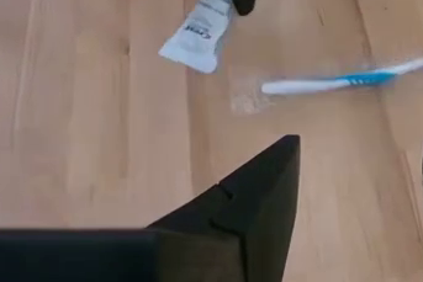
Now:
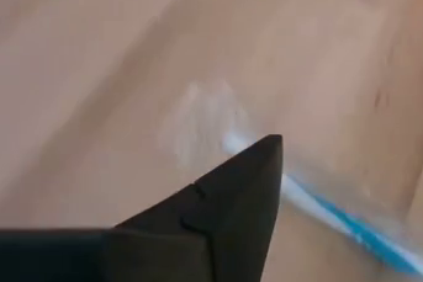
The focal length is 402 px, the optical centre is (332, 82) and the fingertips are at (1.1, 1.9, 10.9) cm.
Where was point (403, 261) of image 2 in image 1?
[384, 74]
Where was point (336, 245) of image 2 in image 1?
[346, 93]
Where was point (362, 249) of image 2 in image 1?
[358, 86]
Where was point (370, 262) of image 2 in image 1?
[366, 89]
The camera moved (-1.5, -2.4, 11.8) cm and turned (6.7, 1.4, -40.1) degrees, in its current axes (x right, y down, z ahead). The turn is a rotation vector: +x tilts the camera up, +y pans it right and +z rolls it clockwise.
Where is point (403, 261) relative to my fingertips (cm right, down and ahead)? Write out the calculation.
In image 1: (384, 74)
Lens distortion: small
With the camera's turn undone = (384, 74) rotated by (-6.7, -1.4, 40.1) degrees = (352, 150)
Disparity in y = 150 − 261 = -111 px
Pixels from centre = 150 − 82 = 68 px
Depth = (focal length × move down − pixels from centre × move ahead) ÷ disparity = (402 × (-2.4) − 68 × 11.8) ÷ (-111) = (-964.8 − 802.4) ÷ (-111) = -1767.2 ÷ (-111) = 15.9 cm
Right of the camera ≈ 2.9 cm
Down from the camera ≈ 7.2 cm
From the fingertips = (right, down, depth) − fingertips = (2.9, 7.2, 15.9) − (1.1, 1.9, 10.9) = (1.8, 5.3, 5.0) cm
Would closing now pinch that exact spot? no
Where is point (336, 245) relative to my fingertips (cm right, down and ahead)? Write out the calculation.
In image 1: (346, 93)
Lens distortion: small
With the camera's turn undone = (346, 93) rotated by (-6.7, -1.4, 40.1) degrees = (311, 140)
Disparity in y = 140 − 245 = -105 px
Pixels from centre = 140 − 82 = 58 px
Depth = (focal length × move down − pixels from centre × move ahead) ÷ disparity = (402 × (-2.4) − 58 × 11.8) ÷ (-105) = (-964.8 − 684.4) ÷ (-105) = -1649.2 ÷ (-105) = 15.7 cm
Right of the camera = (x − centre x) × depth ÷ focal length = (336 − 332) × 15.7 ÷ 402 = 0.2 cm
Down from the camera = (y − centre y) × depth ÷ focal length = (245 − 82) × 15.7 ÷ 402 = 6.4 cm
From the fingertips = (right, down, depth) − fingertips = (0.2, 6.4, 15.7) − (1.1, 1.9, 10.9) = (-0.9, 4.5, 4.8) cm
Would closing now pinch that exact spot? no
